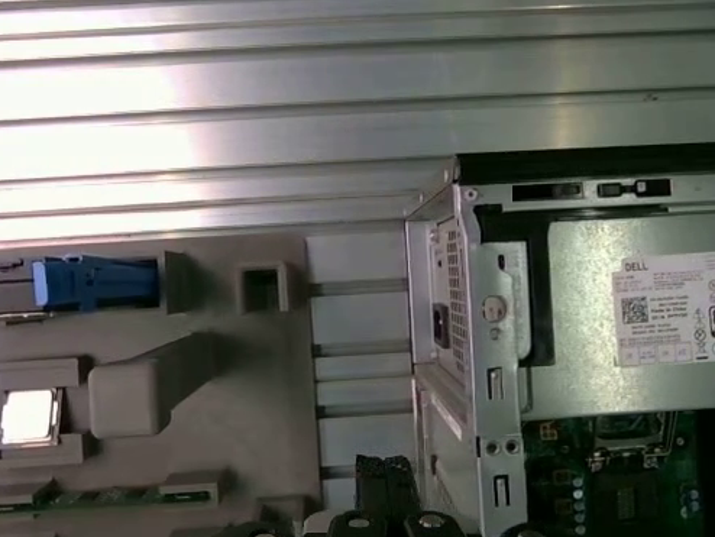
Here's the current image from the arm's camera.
[INFO] the spot at pixel (243, 222) distance from viewpoint: 37 centimetres
[INFO] camera-to-spot at pixel (427, 62) distance: 38 centimetres
[INFO] the spot at pixel (149, 440) depth value: 36 centimetres
[INFO] the spot at pixel (479, 91) distance to camera: 38 centimetres
[INFO] the spot at pixel (18, 6) observed depth: 37 centimetres
